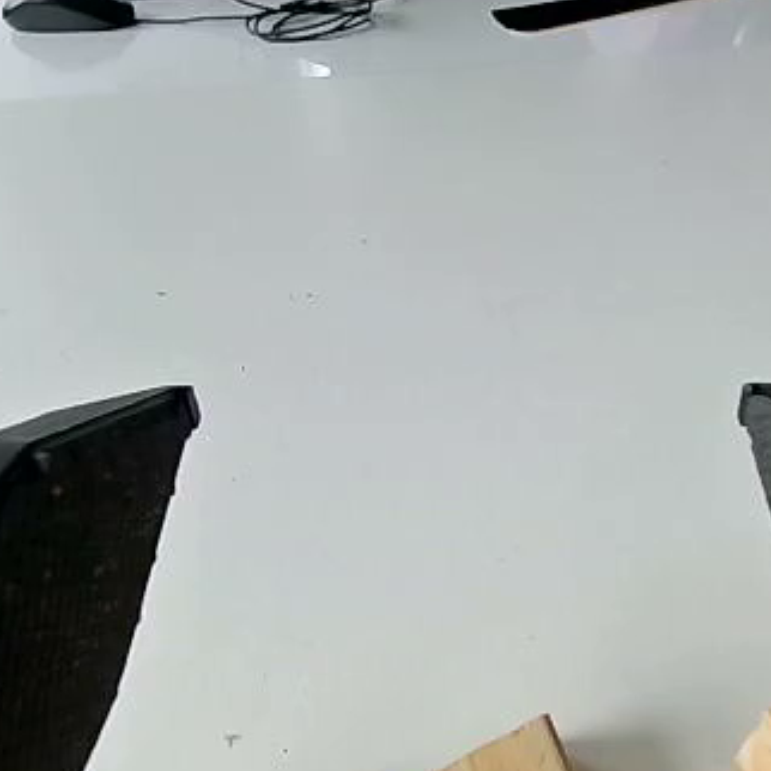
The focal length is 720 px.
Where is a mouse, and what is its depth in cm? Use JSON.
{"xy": [68, 3], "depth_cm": 58.6}
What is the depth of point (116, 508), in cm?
7.9
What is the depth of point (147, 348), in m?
0.249
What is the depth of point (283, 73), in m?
0.491
